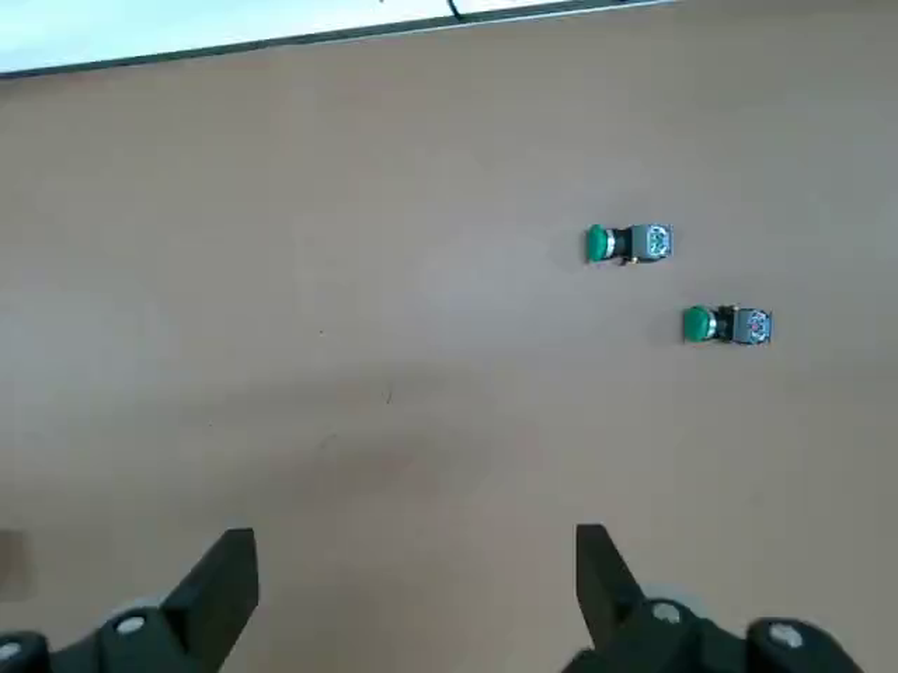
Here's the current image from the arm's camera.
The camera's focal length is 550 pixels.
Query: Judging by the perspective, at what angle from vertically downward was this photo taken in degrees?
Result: roughly 2 deg
